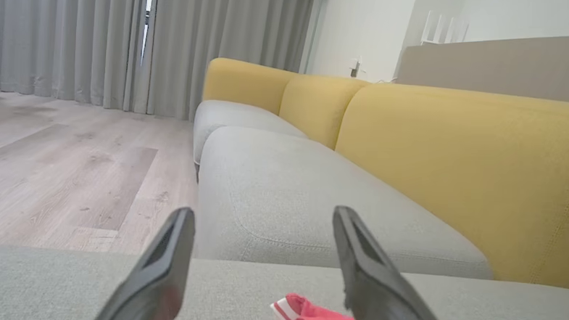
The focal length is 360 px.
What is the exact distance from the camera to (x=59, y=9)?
3079 millimetres

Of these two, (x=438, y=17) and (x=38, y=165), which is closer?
(x=38, y=165)

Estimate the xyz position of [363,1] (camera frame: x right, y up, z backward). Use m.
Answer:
(0.519, 1.048, -2.480)

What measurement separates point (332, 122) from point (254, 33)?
211.4 cm

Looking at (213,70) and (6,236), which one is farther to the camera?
(213,70)

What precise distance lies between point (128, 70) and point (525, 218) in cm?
338.4

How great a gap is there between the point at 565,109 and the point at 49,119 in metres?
2.801

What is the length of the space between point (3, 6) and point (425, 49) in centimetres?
342.2

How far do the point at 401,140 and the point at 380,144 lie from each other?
0.430 ft

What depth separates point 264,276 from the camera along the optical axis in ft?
1.310

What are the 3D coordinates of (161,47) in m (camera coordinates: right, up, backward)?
(-1.167, 1.060, -3.367)

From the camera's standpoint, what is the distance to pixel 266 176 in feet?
2.799

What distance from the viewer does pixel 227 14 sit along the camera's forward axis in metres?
3.449

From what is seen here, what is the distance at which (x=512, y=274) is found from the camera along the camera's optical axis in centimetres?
74.1

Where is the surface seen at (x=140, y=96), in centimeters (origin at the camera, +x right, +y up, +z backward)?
(-139.3, 61.1, -340.9)

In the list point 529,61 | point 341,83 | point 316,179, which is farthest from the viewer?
point 341,83

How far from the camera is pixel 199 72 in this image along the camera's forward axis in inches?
137.57

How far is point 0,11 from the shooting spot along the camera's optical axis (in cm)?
295.7

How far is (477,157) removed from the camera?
0.897 meters

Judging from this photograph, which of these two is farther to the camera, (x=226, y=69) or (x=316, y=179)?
(x=226, y=69)

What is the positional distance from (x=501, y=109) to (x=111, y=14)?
3312 mm

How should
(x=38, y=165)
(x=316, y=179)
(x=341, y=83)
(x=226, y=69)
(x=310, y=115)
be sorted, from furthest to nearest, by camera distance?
(x=226, y=69) → (x=310, y=115) → (x=341, y=83) → (x=38, y=165) → (x=316, y=179)

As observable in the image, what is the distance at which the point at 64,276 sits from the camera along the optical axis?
0.314m
